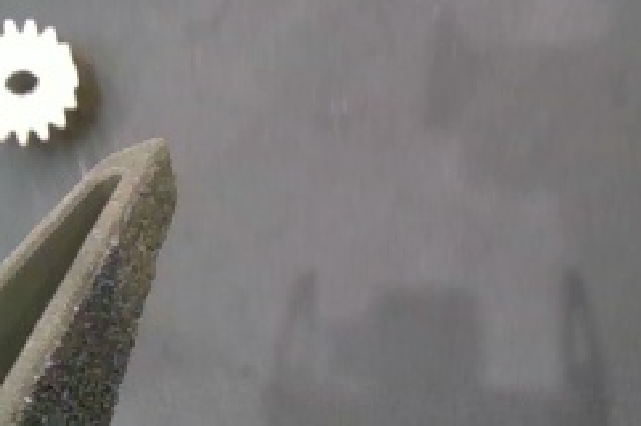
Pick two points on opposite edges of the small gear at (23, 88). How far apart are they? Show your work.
Actual size ≈ 4.5 cm
Endpoints: (3, 27), (40, 137)
Size in the image = √((40 − 3)² + (137 − 27)²) = 116 px
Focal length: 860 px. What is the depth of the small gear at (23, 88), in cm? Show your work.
Distance from the camera = focal length × actual size / size in the image = 860 × 4.5 / 116 = 33.4 cm
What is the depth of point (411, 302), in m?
0.342
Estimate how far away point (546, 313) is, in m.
0.342
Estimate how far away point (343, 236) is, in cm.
34.4
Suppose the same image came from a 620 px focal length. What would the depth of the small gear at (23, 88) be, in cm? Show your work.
Distance from the camera = focal length × actual size / size in the image = 620 × 4.5 / 116 = 24.1 cm
